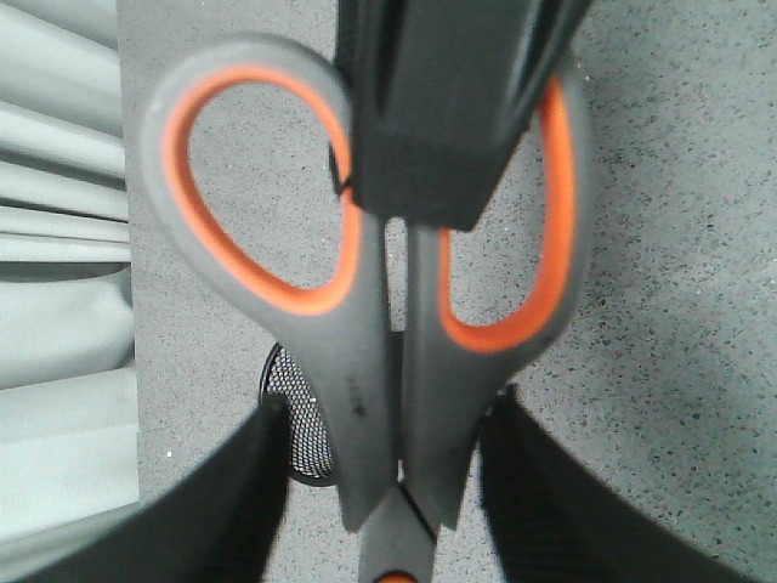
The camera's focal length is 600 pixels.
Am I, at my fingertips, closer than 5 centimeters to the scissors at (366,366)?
Yes.

